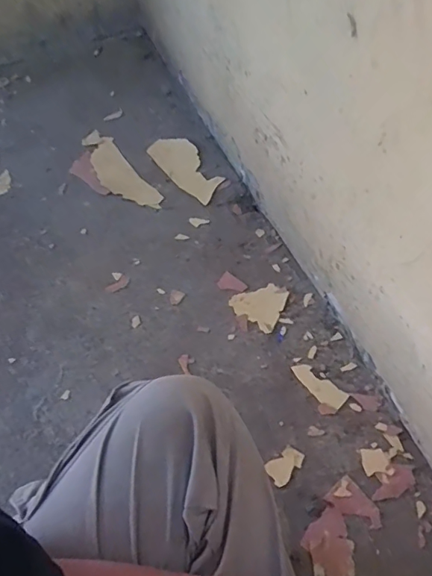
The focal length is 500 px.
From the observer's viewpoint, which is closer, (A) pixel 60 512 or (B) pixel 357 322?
(A) pixel 60 512

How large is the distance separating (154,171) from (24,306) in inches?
13.96

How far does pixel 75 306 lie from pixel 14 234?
215 mm

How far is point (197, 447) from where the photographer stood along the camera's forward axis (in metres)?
0.45

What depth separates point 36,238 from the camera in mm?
909

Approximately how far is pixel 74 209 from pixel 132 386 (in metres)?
0.53

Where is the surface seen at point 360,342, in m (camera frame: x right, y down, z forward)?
(0.205, 0.077, 0.704)

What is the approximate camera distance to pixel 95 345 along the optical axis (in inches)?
30.79

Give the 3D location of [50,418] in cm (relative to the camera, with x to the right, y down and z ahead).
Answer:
(-24.1, 19.0, 72.7)

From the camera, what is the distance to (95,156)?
1003mm

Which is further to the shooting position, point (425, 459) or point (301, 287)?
point (301, 287)

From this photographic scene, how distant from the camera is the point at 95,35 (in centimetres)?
117.5

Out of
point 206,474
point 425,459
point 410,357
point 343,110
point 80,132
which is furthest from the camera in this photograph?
point 80,132

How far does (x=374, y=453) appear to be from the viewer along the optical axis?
657 millimetres

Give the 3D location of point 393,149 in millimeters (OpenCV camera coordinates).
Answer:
(162, -127, 453)

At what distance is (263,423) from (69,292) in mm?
388

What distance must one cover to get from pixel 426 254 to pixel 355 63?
191 millimetres

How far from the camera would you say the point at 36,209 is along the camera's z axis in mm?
937

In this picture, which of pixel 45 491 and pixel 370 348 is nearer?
pixel 45 491

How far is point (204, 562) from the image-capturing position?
1.442 ft

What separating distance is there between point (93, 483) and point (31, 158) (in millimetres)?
739

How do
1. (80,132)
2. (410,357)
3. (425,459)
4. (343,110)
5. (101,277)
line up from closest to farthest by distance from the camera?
(343,110) → (410,357) → (425,459) → (101,277) → (80,132)

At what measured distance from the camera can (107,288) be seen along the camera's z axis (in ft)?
2.73
